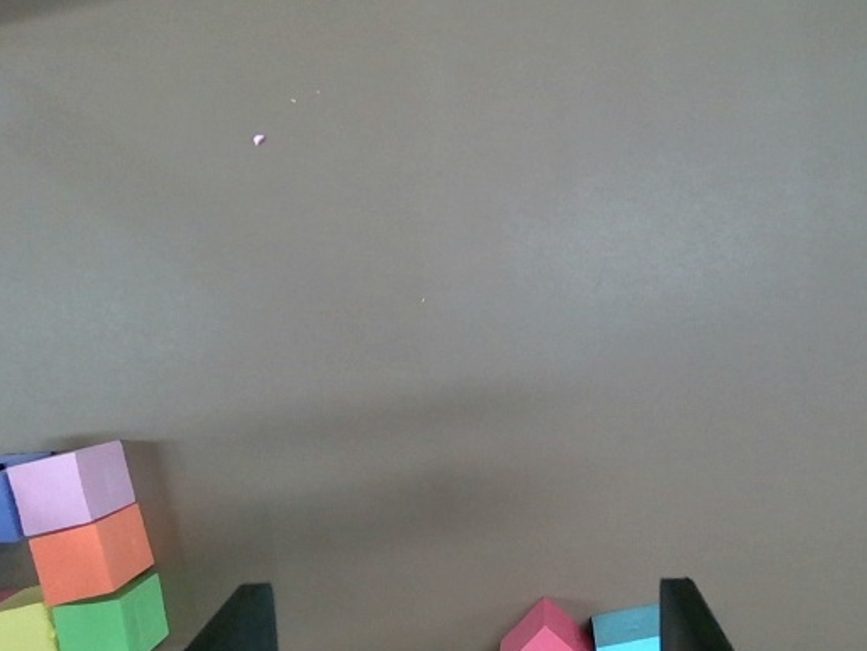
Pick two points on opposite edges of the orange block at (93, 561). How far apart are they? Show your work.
Physical span ≈ 5.9 cm
Opposite edges: (82, 526), (105, 594)
Span in pixels = √((105 - 82)² + (594 - 526)²) = 72 px
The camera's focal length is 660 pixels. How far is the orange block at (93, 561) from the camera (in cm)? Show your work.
Depth = focal length × physical span / span in pixels = 660 × 5.9 / 72 = 54.1 cm
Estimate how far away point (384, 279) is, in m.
0.57
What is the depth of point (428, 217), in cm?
56.8
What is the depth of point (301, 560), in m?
0.59
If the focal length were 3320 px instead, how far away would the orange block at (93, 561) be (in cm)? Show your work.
Depth = focal length × physical span / span in pixels = 3320 × 5.9 / 72 = 272.1 cm
